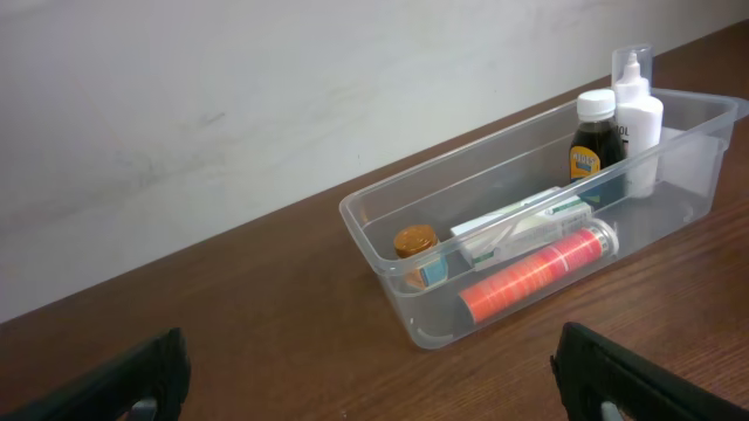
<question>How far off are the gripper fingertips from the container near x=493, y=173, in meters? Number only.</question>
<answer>0.329</answer>
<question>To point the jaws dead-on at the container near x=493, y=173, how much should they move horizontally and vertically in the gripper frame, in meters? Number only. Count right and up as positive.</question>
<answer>[0.123, -0.064]</answer>
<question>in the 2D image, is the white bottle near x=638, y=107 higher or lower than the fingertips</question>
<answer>higher</answer>
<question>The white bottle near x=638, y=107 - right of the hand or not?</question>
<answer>yes</answer>
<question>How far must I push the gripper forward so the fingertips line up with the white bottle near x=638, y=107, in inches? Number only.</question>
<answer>11.0</answer>
